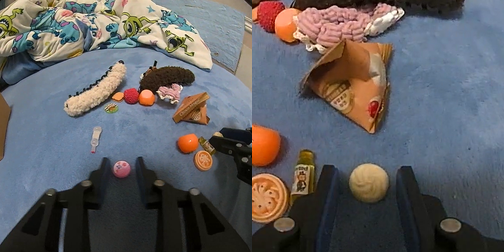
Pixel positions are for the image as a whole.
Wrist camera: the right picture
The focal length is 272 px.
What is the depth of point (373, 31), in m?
0.173
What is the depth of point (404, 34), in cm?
18.1
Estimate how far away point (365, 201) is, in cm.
11.9
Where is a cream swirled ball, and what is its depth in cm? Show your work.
Position in the image: (368, 181)
Endpoints: (348, 183), (389, 183)
Span in the image = 389 - 348 = 41 px
Real span ≈ 1.9 cm
Distance from the camera = focal length * real span / span in the image = 272 * 1.9 / 41 = 12.6 cm
